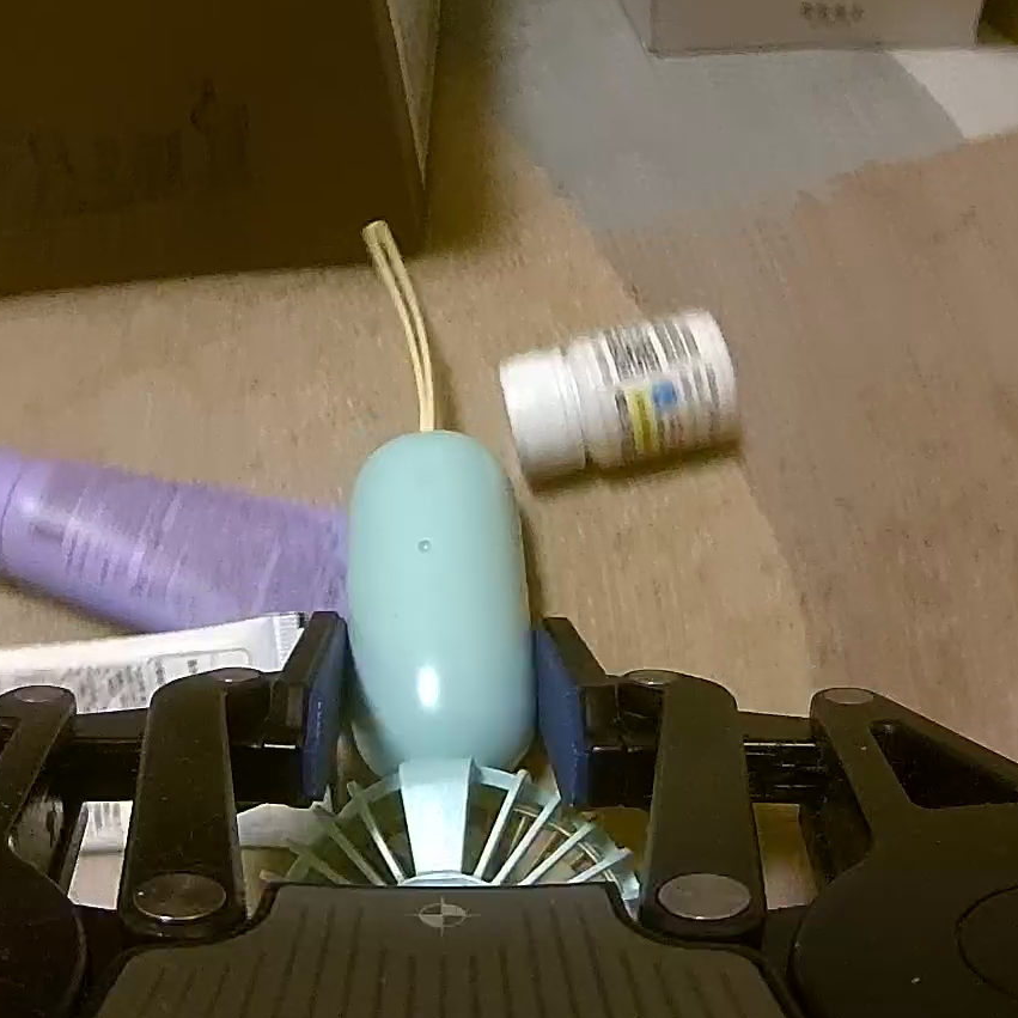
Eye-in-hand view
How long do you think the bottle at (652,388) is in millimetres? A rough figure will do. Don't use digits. Forty-seven millimetres.
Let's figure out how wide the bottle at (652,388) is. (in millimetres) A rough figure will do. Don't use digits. Twenty-eight millimetres.
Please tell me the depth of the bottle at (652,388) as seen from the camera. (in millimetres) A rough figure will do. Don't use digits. One hundred seventy-five millimetres.
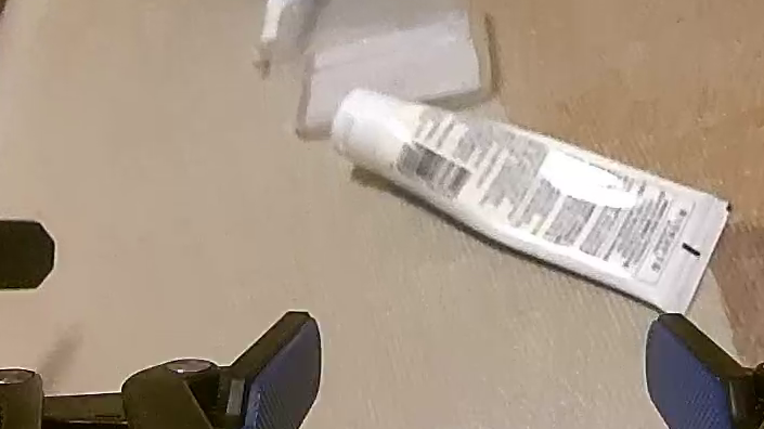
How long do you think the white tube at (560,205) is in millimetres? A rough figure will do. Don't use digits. One hundred forty millimetres.
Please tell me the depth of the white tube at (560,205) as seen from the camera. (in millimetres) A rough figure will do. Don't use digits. Two hundred sixty-six millimetres.
